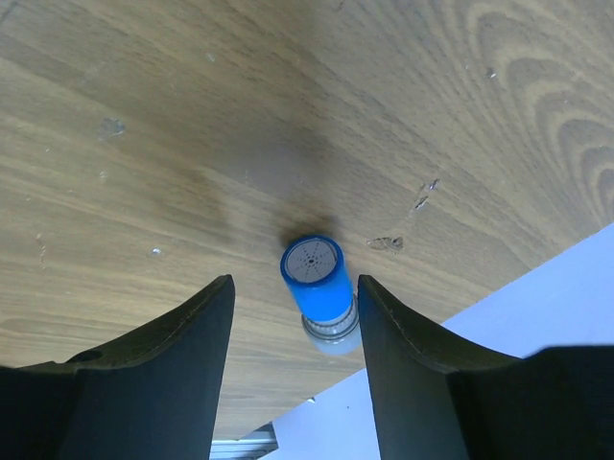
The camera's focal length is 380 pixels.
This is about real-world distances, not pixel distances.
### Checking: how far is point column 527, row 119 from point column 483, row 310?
Straight line: 18 cm.

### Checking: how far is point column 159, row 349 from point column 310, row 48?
Straight line: 9 cm.

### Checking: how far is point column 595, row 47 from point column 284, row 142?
Straight line: 11 cm.

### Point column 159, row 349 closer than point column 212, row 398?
Yes

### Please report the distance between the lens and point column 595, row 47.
Around 12 cm.

